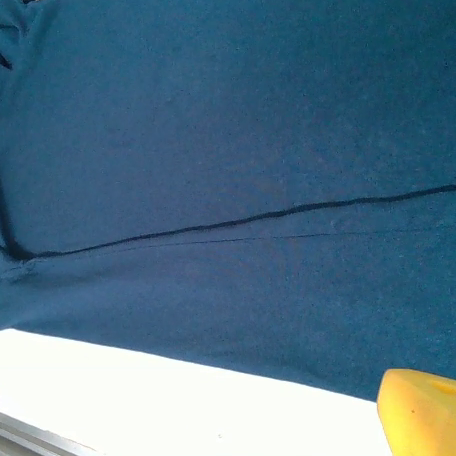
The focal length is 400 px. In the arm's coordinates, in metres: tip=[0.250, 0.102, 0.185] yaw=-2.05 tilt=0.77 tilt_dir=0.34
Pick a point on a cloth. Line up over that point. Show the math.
Cloth: at (254, 187)
Where the gripper would land: (350, 309)
Error right in the picture ≈ -0.060 m
Error up in the picture ≈ 0.078 m
Picture right, in the arm's axes = (cos(yaw), sin(yaw)) = (cos(-2.05), sin(-2.05)) = (-0.461, -0.887)
Picture up, in the arm's axes = (-sin(yaw), cos(yaw)) = (0.887, -0.461)
Move = error right × picture right + error up × picture up = -0.060 × (-0.461, -0.887) + 0.078 × (0.887, -0.461) = (0.097, 0.017) m
New position = tip + move = (0.250, 0.102) + (0.097, 0.017) = (0.347, 0.119) m
Length of the move = √(0.097² + 0.017²) = 0.098 m
Lined up before the move (within 0.02 m)? 0.098 ≥ 0.02, so no
